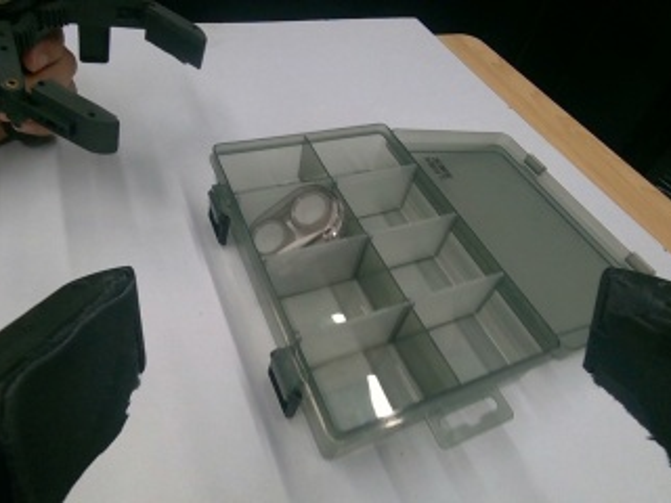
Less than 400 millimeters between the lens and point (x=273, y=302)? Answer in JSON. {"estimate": true}
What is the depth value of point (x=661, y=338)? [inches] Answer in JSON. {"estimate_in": 2.8}
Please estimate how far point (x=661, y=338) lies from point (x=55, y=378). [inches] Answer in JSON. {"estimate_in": 3.5}
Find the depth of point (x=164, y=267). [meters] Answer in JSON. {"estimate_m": 0.271}
